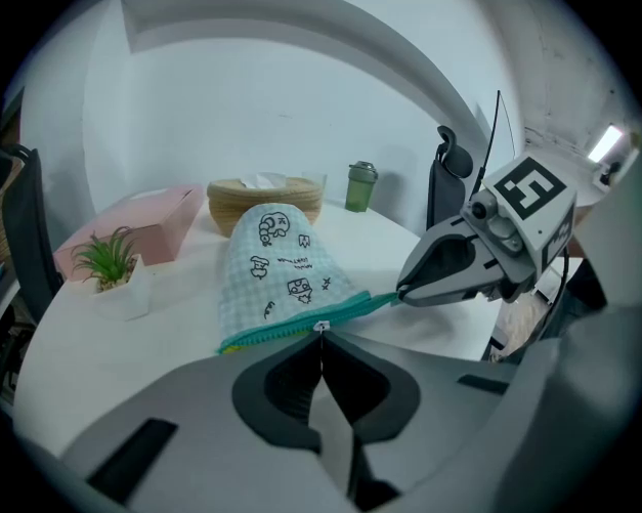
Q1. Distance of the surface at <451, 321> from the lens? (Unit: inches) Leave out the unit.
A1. 6.1

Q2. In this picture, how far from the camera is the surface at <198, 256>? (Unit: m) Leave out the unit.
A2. 0.190

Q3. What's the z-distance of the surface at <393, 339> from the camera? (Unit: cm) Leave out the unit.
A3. 13.2

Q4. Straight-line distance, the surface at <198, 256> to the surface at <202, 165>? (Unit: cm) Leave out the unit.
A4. 41.8

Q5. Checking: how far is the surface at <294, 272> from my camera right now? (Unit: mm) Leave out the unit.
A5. 160

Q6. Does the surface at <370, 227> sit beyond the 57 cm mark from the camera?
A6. no

